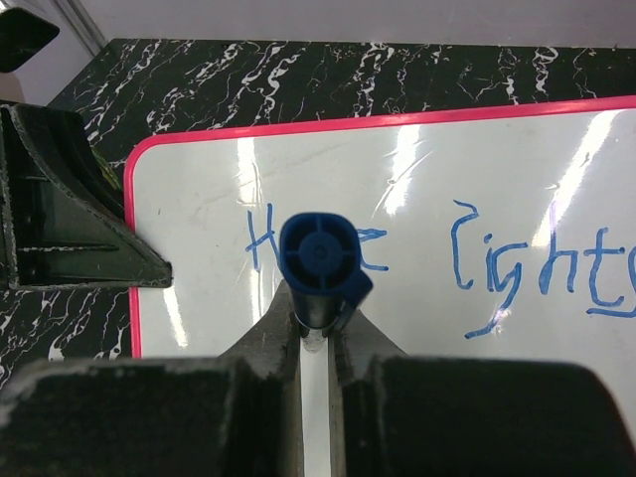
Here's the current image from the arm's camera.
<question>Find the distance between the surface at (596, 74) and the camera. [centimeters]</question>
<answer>Close to 44.9 centimeters.</answer>
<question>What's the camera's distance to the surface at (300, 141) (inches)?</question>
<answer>Depth: 8.6 inches.</answer>
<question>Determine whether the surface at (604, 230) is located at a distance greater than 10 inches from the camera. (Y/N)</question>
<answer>N</answer>
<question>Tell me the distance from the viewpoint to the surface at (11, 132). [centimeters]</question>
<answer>About 19.7 centimeters.</answer>
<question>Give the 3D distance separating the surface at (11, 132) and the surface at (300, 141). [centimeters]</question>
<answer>Around 14.8 centimeters.</answer>
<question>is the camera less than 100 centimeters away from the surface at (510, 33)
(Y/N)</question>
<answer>Y</answer>
